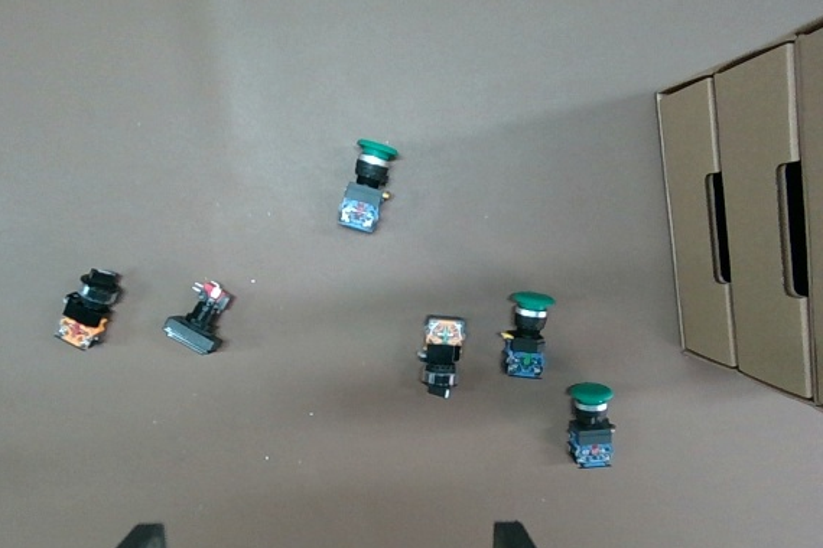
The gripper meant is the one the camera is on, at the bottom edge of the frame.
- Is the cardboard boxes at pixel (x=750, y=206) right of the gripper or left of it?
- Easy: right.
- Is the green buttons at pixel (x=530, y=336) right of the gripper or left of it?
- Easy: right.
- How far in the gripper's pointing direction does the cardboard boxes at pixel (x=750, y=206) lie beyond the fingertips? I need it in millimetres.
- 252 millimetres.
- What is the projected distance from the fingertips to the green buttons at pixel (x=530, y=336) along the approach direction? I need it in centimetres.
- Something like 36.1 centimetres.
